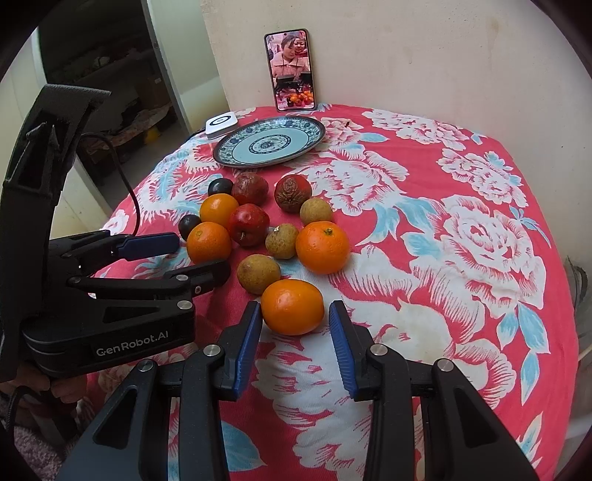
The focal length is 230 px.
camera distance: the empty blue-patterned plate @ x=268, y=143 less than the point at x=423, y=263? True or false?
False

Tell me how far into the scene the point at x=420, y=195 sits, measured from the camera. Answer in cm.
18.5

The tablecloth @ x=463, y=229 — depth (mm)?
153

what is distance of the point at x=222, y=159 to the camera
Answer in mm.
260

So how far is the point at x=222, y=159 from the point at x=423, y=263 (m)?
0.249

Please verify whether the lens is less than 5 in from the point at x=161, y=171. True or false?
False

